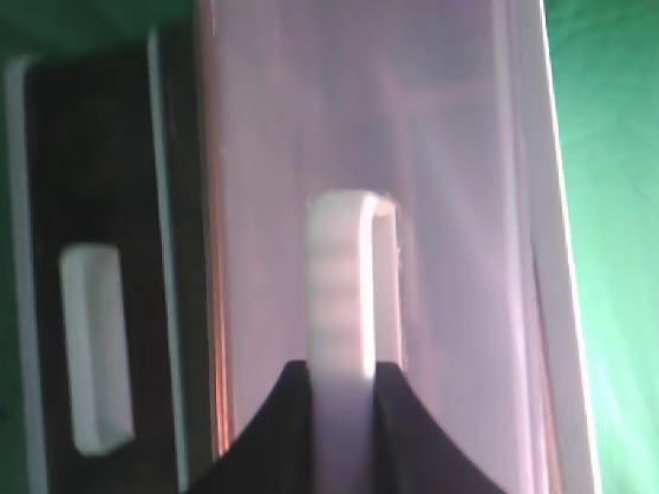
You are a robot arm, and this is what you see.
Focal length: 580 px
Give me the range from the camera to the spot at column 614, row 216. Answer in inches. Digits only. 17.6
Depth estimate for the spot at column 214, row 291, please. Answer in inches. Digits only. 11.2
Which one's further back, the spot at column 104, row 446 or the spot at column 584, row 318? spot at column 584, row 318
